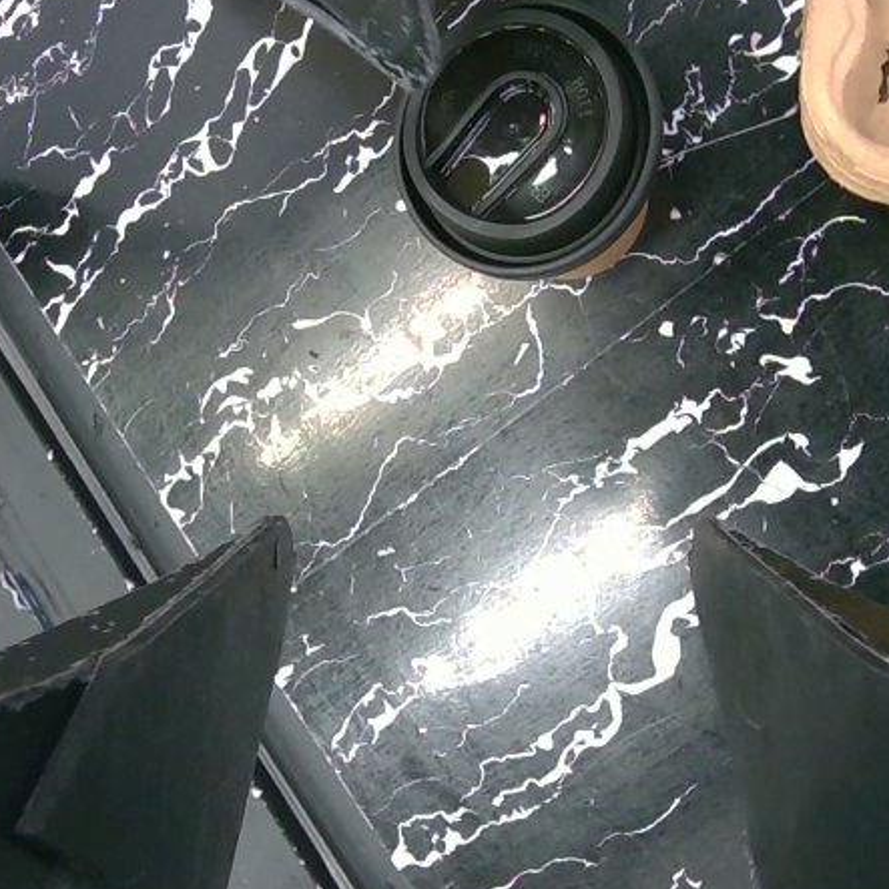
**Along the gripper's pointing direction, how far is the fingertip plane from the black lid? Tell me briefly.**
Around 0.146 metres to go.

**How far must I translate sideways so my jaws align with the black lid? Tell me briefly.**
Approximately 0.013 metres to the right.

